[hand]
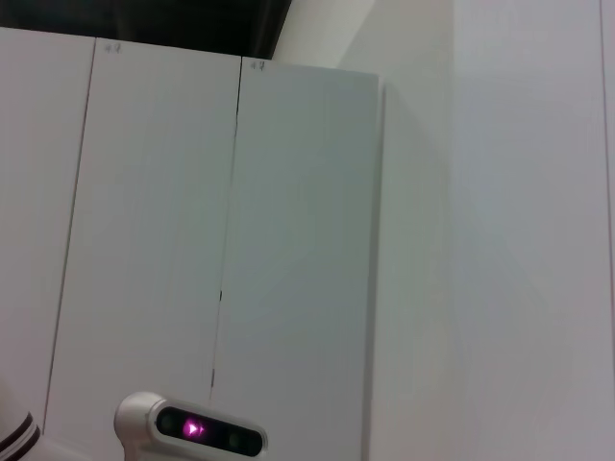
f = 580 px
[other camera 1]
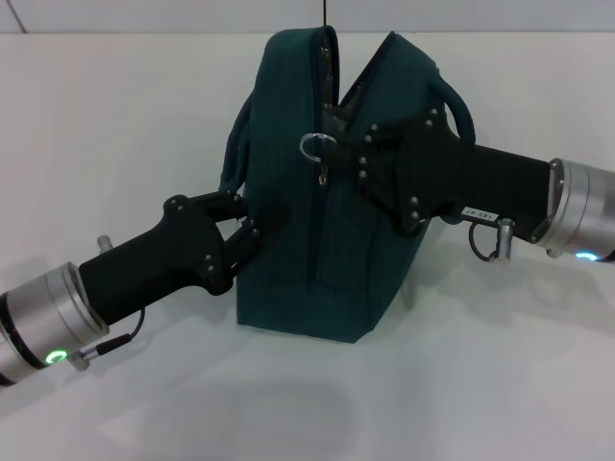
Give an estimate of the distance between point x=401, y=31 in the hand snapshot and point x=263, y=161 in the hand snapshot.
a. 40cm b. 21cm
a.
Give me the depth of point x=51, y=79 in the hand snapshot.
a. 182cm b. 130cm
b.
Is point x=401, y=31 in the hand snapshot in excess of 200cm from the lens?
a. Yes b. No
b.
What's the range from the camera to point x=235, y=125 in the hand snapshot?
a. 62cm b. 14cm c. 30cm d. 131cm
d.
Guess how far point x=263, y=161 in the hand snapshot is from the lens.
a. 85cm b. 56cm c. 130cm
c.
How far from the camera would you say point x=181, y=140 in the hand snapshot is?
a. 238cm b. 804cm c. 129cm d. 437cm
c.
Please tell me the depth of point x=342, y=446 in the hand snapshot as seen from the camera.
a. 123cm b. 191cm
a.
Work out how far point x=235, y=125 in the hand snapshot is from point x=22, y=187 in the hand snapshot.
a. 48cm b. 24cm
a.
